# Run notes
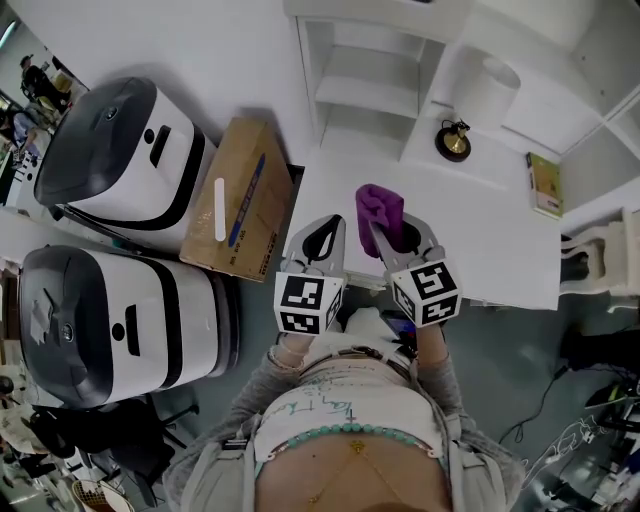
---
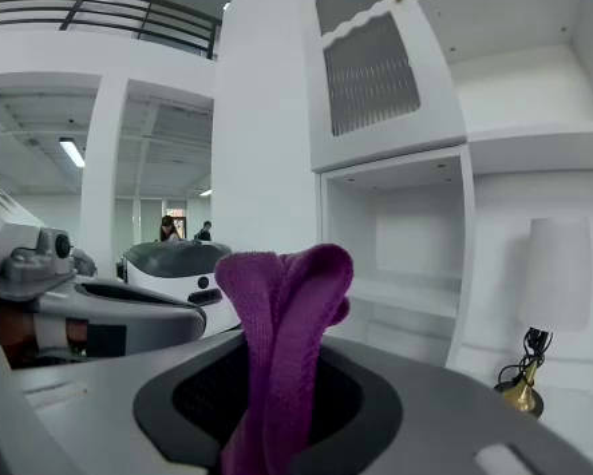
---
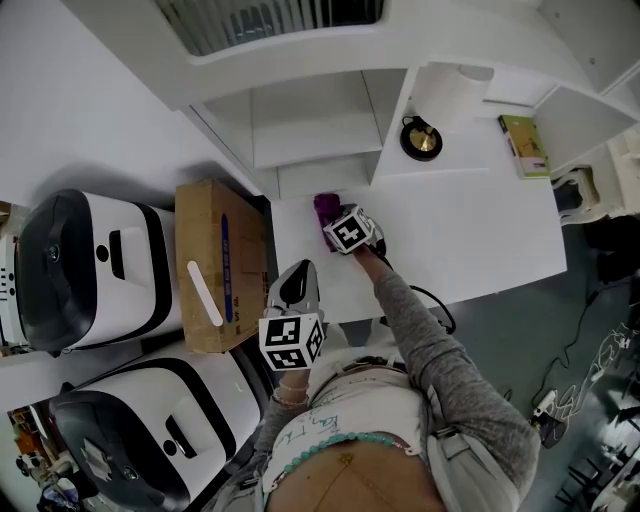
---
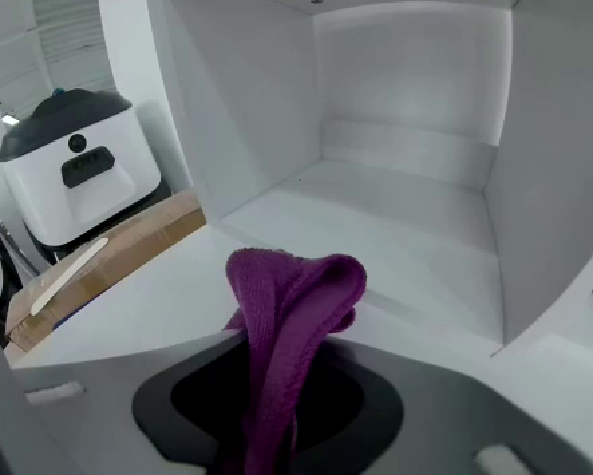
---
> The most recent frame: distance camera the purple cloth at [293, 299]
about 9.4 centimetres
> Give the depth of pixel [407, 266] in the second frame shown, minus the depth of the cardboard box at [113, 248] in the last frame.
19.8 centimetres
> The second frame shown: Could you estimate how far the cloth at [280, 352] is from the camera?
about 7.7 centimetres
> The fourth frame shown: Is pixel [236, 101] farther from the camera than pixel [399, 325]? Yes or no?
yes
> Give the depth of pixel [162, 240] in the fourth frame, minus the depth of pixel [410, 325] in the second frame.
-13.4 centimetres
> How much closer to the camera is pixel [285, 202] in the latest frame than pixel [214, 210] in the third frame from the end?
127.6 centimetres
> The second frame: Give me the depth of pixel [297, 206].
about 84.1 centimetres
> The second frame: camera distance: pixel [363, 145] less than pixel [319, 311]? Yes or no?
no
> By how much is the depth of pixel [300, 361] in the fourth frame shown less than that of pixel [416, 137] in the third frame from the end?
20.1 centimetres
